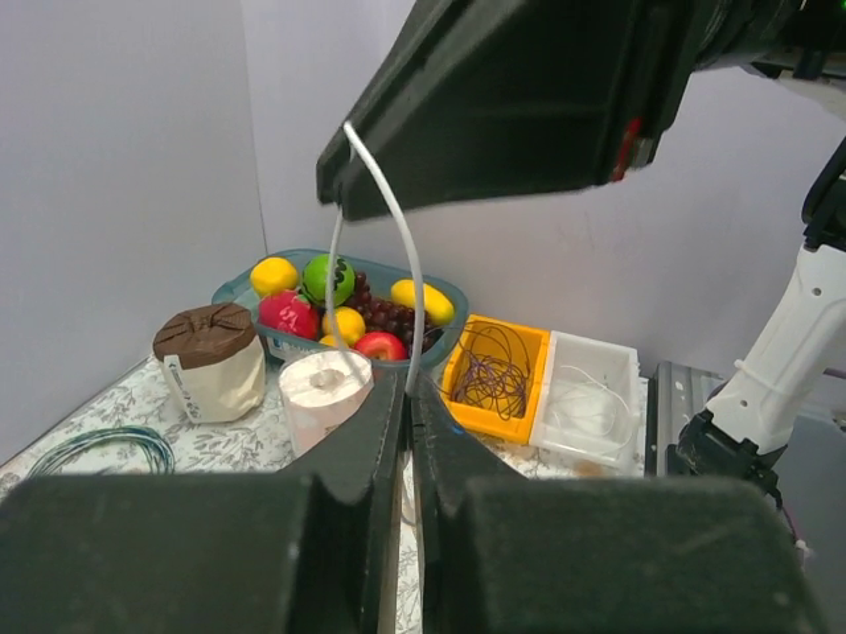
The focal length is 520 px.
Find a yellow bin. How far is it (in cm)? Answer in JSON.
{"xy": [526, 342], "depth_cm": 76.1}
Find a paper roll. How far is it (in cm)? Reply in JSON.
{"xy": [321, 390], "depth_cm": 58.1}
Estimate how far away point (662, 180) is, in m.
0.69
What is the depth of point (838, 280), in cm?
41.6
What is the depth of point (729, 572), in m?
0.03
